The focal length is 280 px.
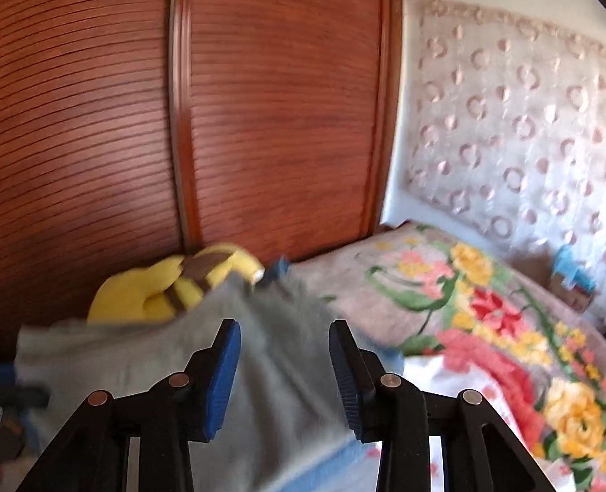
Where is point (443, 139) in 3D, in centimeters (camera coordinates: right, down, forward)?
(63.2, -48.0, 110.3)

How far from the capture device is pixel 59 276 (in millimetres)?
503

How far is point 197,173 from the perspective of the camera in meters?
0.627

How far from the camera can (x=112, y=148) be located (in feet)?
1.611

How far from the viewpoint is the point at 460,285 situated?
67.9 centimetres

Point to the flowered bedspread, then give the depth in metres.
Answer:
[513,333], 0.546 metres

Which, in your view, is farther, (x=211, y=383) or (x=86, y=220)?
(x=86, y=220)

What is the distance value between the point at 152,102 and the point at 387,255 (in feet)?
2.295

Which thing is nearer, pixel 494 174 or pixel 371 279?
pixel 371 279

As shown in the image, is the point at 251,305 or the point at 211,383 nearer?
the point at 211,383

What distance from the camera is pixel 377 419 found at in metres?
0.062

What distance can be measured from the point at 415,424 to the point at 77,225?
710mm

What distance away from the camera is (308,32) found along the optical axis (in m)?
0.613

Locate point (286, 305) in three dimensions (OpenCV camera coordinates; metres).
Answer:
(-0.016, 0.059, 0.274)

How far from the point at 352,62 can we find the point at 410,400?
36.58 inches

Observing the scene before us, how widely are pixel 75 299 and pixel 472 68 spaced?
5.292 feet

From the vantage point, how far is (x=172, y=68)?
0.480 m

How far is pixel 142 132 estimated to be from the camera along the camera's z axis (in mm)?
520
